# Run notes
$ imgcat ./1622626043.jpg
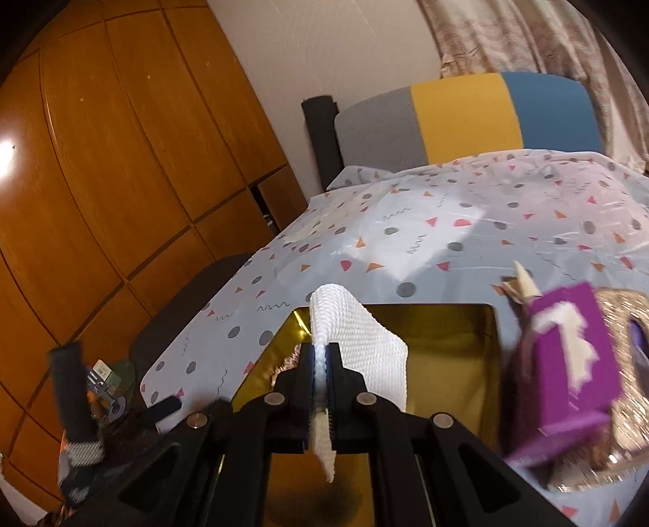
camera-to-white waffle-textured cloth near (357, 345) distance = 5.6 in
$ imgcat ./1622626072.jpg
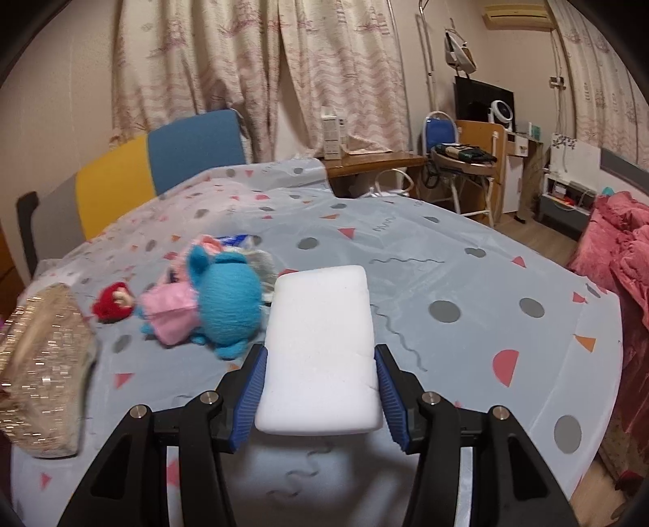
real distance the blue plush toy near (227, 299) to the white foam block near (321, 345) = 4.2 in
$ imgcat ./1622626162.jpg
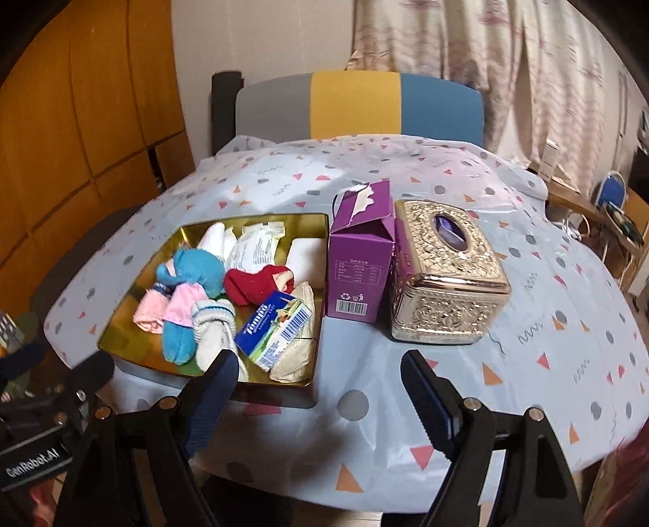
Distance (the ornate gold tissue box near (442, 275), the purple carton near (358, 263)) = 3.2 in
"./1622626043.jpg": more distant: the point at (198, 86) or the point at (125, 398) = the point at (198, 86)
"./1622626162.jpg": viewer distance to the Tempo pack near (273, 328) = 8.9 in
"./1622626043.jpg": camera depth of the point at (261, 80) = 43.5 in
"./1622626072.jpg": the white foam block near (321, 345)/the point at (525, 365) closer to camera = the white foam block near (321, 345)
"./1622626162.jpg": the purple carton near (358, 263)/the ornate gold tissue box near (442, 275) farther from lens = the purple carton
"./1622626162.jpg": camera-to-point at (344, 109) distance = 33.7 in
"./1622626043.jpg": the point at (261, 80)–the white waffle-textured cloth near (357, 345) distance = 64.1 in
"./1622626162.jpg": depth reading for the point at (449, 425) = 2.5 in
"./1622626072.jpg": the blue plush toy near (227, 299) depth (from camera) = 7.5 in
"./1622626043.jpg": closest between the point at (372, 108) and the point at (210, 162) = the point at (372, 108)
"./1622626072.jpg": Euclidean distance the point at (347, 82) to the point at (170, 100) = 33.4 in
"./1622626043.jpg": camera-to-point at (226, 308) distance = 23.2 in
